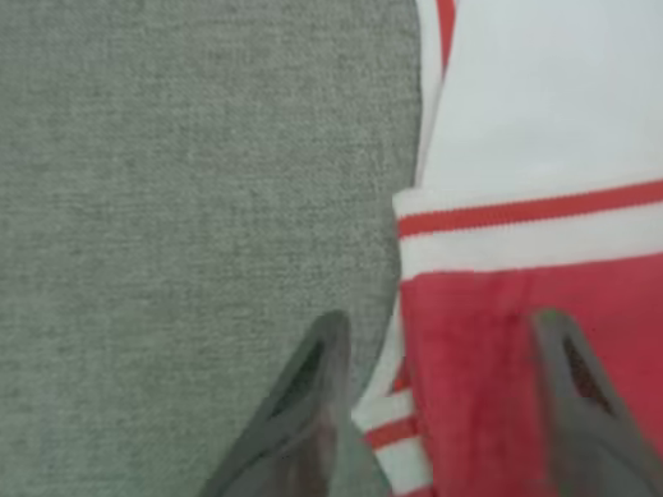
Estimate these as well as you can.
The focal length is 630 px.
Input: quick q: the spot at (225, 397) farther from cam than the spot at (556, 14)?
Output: no
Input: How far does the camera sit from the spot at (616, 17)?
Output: 141 mm
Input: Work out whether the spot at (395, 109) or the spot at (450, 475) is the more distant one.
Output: the spot at (395, 109)
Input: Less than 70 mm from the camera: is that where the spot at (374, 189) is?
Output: no
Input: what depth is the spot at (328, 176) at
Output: 125 mm
